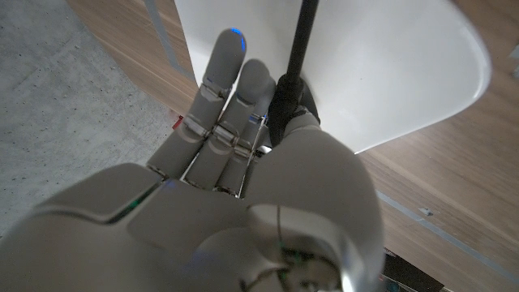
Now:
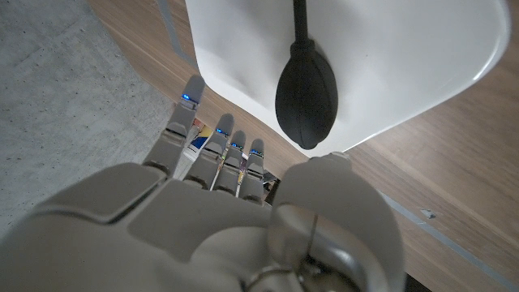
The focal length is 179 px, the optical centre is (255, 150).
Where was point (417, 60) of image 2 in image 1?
[408, 88]
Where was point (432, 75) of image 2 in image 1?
[423, 101]
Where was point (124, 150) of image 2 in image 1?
[125, 159]
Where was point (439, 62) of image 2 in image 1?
[428, 91]
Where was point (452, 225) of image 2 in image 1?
[449, 221]
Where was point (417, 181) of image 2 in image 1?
[414, 183]
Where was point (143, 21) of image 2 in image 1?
[138, 38]
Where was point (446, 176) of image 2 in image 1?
[441, 180]
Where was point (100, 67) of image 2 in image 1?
[96, 81]
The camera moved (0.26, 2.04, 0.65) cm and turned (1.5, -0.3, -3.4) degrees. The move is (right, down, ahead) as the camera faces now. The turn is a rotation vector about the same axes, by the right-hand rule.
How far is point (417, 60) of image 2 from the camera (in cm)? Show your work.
Same point in image 1: (408, 88)
Lens distortion: small, but non-square pixels can throw off triangulation
Depth by eye ~ 10.0 cm
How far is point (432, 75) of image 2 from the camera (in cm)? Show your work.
Same point in image 1: (423, 101)
Lens distortion: small, but non-square pixels can throw off triangulation
Depth by eye ~ 9.9 cm
